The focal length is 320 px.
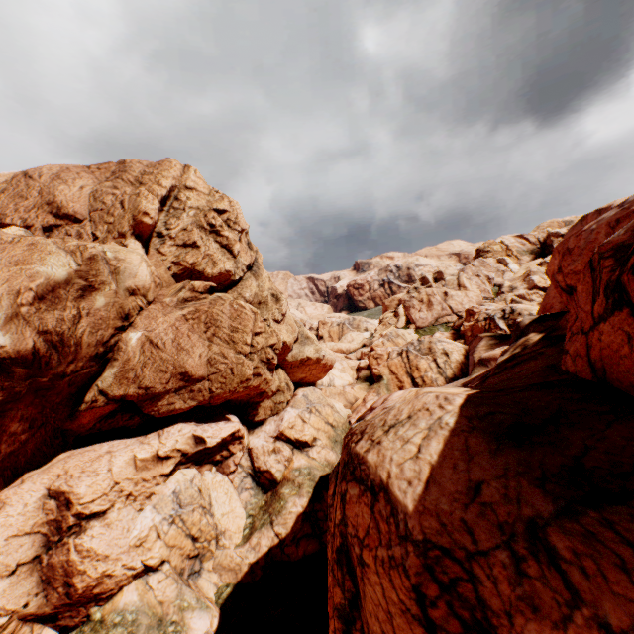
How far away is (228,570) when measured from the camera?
21.9 m

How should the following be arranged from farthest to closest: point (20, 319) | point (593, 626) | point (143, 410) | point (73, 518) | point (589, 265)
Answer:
point (143, 410) > point (73, 518) > point (20, 319) > point (589, 265) > point (593, 626)

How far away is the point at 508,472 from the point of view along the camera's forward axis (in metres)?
7.93

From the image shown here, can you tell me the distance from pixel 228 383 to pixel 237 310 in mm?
5969

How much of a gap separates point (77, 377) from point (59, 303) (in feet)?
15.7

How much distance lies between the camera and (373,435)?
39.6 ft

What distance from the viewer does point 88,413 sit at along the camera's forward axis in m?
21.1

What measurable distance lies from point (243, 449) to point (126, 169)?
1075 inches

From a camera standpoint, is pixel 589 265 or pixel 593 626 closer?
pixel 593 626

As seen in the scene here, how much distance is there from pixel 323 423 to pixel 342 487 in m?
19.9

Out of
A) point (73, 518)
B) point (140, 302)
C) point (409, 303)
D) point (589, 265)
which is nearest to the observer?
point (589, 265)

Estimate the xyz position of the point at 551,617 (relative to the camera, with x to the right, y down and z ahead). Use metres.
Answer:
(4.35, 5.58, 5.89)

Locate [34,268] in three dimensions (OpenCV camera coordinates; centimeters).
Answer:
(-1383, -235, 1550)

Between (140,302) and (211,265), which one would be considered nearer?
(140,302)

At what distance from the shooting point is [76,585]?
16.5 m

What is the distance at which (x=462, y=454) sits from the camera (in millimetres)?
8930

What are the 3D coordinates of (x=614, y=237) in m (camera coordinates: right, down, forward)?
(9.58, -2.57, 10.20)

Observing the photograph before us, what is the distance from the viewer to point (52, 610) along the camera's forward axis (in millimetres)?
16594

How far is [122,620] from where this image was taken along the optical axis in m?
17.2

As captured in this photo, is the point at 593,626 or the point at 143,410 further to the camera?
the point at 143,410

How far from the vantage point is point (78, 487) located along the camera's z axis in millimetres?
17812

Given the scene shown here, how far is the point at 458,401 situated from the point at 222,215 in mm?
27067

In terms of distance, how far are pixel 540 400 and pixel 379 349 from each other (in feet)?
109
